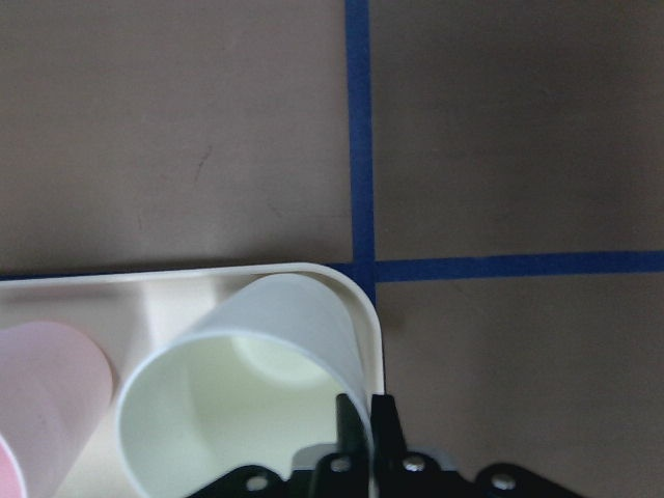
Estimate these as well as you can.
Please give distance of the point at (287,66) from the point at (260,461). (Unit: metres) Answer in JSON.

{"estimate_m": 0.158}

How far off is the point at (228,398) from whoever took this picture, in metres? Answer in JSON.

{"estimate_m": 0.194}

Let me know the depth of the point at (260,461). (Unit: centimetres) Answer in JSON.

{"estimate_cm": 17.4}

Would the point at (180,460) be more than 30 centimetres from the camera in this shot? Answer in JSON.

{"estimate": false}

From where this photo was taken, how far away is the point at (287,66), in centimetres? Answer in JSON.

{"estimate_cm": 20.6}

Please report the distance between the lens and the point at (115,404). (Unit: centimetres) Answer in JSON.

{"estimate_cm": 23.1}

